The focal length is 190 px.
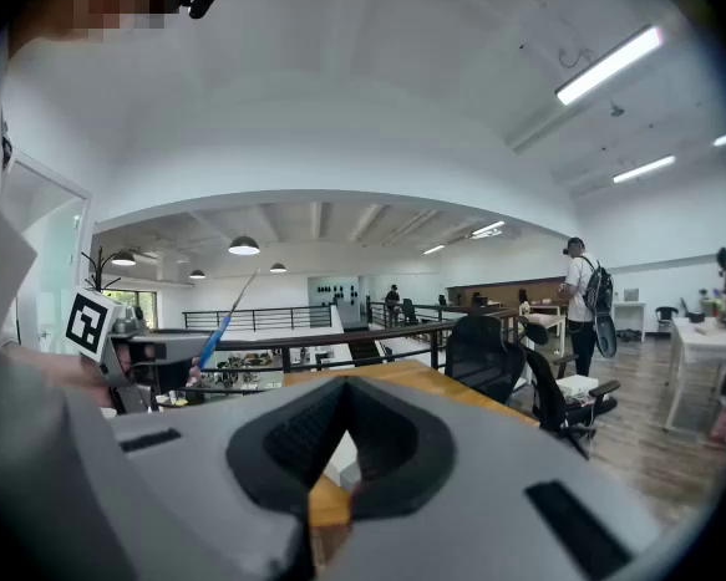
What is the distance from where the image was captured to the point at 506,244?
186.54 inches

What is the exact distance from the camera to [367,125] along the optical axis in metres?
1.54

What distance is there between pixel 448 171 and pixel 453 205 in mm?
409

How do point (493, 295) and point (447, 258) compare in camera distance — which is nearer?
point (493, 295)

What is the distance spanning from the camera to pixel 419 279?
6.89 m

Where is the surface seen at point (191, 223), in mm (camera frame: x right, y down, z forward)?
(-4173, -1645, 3409)

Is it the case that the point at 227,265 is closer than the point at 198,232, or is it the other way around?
the point at 198,232

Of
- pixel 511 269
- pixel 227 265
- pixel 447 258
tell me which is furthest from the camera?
pixel 447 258

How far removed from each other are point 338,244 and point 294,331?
334.4 centimetres

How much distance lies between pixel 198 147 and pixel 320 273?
5.21m

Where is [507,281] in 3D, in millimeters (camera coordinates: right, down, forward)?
(4198, -237, 4769)

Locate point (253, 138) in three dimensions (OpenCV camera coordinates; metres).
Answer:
(-0.947, -1.344, 1.222)

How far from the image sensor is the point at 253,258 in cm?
560.8

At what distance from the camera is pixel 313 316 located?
6.35 m

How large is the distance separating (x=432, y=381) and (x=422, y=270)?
20.309 ft

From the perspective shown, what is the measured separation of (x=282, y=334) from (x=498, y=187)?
6614 mm

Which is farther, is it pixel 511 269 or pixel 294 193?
pixel 511 269

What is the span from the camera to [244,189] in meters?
1.21

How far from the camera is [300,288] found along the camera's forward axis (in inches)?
244.81

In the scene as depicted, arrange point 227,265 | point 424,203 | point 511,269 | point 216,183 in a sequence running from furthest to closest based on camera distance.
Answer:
point 227,265
point 511,269
point 424,203
point 216,183

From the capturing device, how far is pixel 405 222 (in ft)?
17.77

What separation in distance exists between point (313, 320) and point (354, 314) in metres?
1.46

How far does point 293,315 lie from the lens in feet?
20.27
